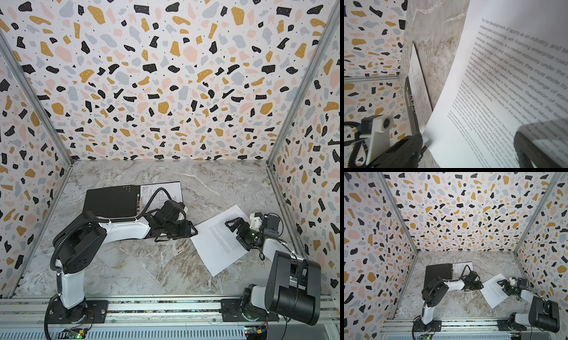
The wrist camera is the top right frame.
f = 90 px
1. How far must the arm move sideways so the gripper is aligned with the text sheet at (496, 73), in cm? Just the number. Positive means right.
3.3
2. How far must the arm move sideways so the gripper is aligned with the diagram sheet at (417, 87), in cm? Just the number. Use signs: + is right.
-19.3
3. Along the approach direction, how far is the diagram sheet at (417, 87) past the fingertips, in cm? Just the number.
25.7
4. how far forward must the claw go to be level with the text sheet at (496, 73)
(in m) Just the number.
0.038
